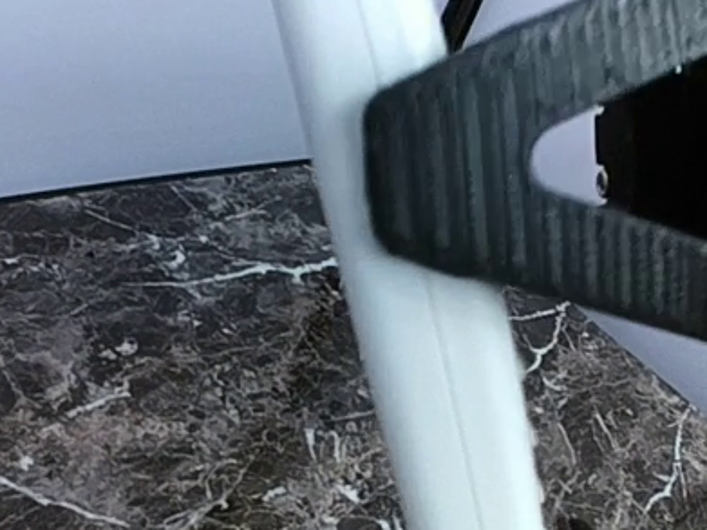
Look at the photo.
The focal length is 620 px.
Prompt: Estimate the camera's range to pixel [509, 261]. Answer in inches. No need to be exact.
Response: 2 inches

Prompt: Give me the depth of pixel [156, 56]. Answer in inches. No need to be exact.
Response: 20 inches

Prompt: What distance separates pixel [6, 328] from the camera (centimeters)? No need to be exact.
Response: 34 centimeters

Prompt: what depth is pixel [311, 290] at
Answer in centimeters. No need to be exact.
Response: 50 centimeters

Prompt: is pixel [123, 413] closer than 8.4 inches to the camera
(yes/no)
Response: no

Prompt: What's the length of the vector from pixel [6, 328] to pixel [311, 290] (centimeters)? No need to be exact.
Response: 24 centimeters

